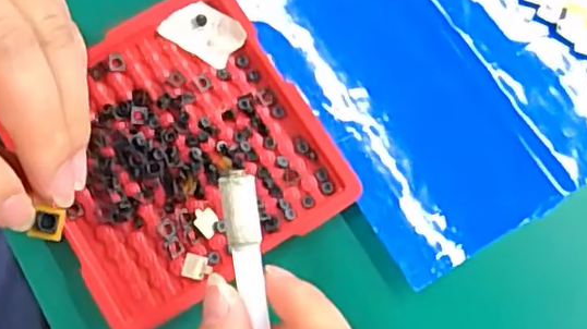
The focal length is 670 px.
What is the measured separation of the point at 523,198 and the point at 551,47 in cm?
6.1

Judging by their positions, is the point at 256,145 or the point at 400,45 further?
the point at 400,45

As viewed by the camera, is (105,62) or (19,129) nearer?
(19,129)

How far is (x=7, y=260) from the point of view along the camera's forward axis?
0.300 metres

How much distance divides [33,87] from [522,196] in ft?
0.593

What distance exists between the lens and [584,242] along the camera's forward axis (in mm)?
254

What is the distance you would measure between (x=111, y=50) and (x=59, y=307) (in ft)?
0.312

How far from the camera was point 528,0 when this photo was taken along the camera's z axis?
27.2 centimetres

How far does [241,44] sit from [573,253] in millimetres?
142

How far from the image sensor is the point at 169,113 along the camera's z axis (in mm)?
244

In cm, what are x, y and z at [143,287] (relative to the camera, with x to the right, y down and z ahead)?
(-5.3, 4.3, 23.2)

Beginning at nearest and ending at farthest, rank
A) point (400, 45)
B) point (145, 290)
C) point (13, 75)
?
point (13, 75) → point (145, 290) → point (400, 45)

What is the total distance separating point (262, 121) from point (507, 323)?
0.112m

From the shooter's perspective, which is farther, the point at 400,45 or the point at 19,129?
the point at 400,45

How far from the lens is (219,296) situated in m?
0.192

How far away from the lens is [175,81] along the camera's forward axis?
0.247m

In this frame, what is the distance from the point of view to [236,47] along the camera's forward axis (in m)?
0.252

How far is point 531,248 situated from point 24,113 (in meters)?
0.183

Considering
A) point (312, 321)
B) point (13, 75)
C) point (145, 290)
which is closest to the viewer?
point (13, 75)

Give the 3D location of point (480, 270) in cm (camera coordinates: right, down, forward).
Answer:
(6.6, 3.8, 24.8)

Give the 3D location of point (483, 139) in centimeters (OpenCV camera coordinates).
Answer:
(7.2, -1.0, 26.6)

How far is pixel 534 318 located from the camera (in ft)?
0.811

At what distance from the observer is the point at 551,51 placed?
0.270 m
